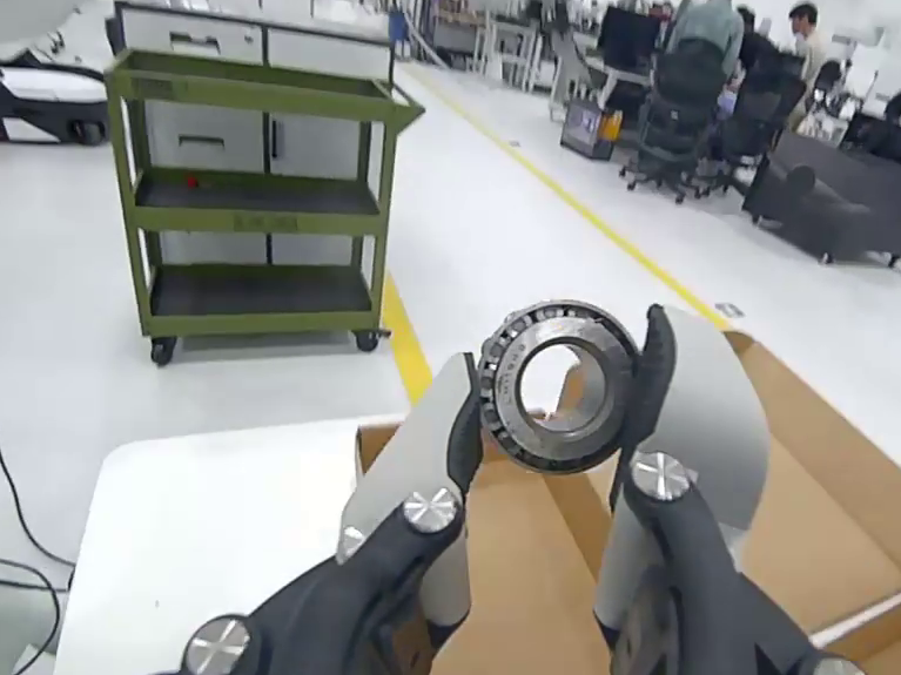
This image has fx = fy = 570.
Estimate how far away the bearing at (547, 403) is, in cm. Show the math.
True span ~ 4.0 cm
Edge pixels: (533, 469), (570, 301)
Apparent span = sqrt((570 - 533)**2 + (469 - 301)**2) = 172 px
Depth = focal length * true span / apparent span = 570 * 4.0 / 172 = 13.3 cm
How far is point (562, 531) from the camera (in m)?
0.578
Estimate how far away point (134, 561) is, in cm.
48.3
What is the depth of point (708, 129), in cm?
376.2
